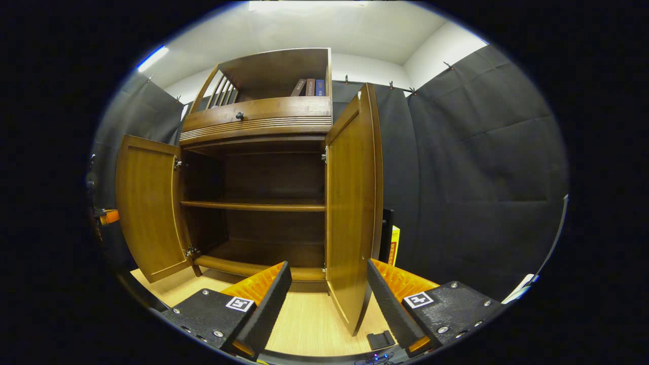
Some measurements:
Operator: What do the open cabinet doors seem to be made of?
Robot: Brown wood
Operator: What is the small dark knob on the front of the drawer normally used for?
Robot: It is gripped to pull the drawer open or push it shut.
Operator: Pixel (427, 115) and pixel (442, 268): distance? In mm, please. Leave out the unit.
Robot: 1227
Operator: Which is the more distant of pixel (214, 158) and the spot at (394, 246)?
Robot: pixel (214, 158)
Operator: how far is pixel (214, 158) from the spot at (394, 246) in real life
In mm, please. Leave out the unit.
Robot: 920
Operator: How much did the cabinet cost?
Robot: Can't tell from the photo
